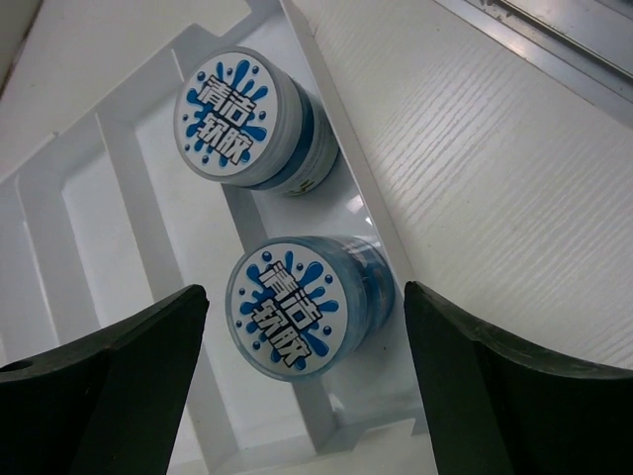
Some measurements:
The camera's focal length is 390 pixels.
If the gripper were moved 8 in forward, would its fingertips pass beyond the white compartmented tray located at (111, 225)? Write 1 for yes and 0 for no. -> 1
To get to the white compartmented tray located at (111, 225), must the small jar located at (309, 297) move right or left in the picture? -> Left
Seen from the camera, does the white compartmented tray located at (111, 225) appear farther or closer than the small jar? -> Farther
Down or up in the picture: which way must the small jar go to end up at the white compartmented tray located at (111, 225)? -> Up
